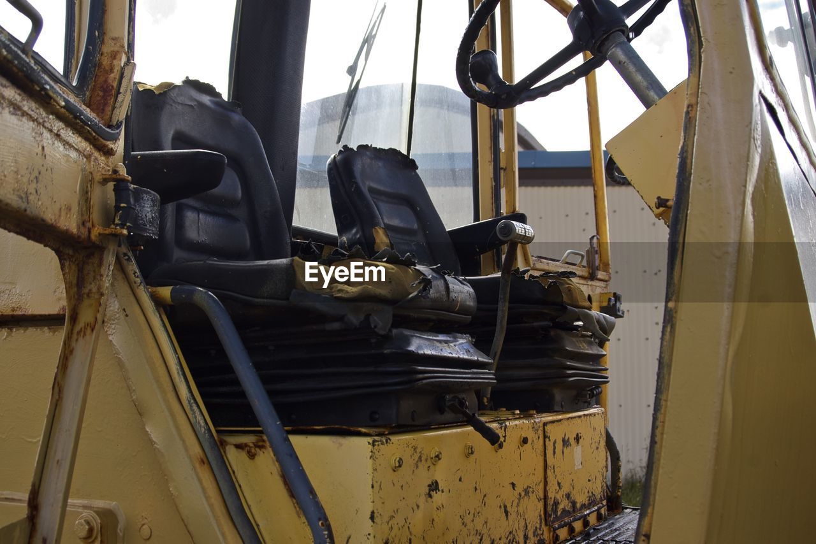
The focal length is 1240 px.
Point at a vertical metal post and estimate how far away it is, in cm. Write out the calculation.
Position in the image: (598, 171)
Edge pixels: (588, 53), (606, 271)
Apparent size = √((606 - 588)² + (271 - 53)²) = 219 px
Real size ≈ 81.1 cm
Depth = focal length · real size / apparent size = 1240 · 81.1 / 219 = 459.2 cm
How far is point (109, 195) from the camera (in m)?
2.367
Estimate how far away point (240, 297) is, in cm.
272.7
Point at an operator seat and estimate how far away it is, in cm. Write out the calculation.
Position in the image: (276, 299)
Edge pixels: (130, 136), (437, 422)
Apparent size = √((437 - 130)² + (422 - 136)²) = 420 px
Real size ≈ 94.3 cm
Depth = focal length · real size / apparent size = 1240 · 94.3 / 420 = 278.4 cm
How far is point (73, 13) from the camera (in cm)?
239.4
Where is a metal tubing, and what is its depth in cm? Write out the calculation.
Position in the image: (633, 69)
Edge pixels: (608, 37), (657, 100)
Apparent size = √((657 - 608)² + (100 - 37)²) = 80 px
Real size ≈ 17.1 cm
Depth = focal length · real size / apparent size = 1240 · 17.1 / 80 = 265.1 cm
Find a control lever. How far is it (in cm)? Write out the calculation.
Position in the image: (513, 241)
Edge pixels: (486, 407), (516, 221)
Apparent size = √((516 - 486)² + (407 - 221)²) = 188 px
Real size ≈ 46.7 cm
Depth = focal length · real size / apparent size = 1240 · 46.7 / 188 = 308.0 cm
